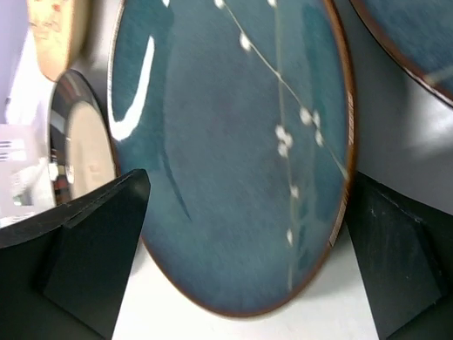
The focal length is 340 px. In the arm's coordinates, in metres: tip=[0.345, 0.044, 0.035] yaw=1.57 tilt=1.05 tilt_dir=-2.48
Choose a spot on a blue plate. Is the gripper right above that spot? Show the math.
Blue plate: pixel (230, 93)
Spot straight below the gripper: (285, 168)
Error right in the image ~ -0.043 m
Error up in the image ~ 0.036 m
Image right, in the arm's axes = (cos(yaw), sin(yaw)) = (cos(1.57), sin(1.57)) = (0.001, 1.000)
Image up, in the arm's axes = (-sin(yaw), cos(yaw)) = (-1.000, 0.001)
Move = error right * image right + error up * image up = -0.043 * (0.001, 1.000) + 0.036 * (-1.000, 0.001) = (-0.036, -0.043) m
Goal = tip + move = (0.345, 0.044) + (-0.036, -0.043) = (0.309, 0.001) m
Length of the move = sqrt((-0.036)**2 + (-0.043)**2) = 0.056 m
Lined up (within 0.02 m)? 0.056 >= 0.02, so no
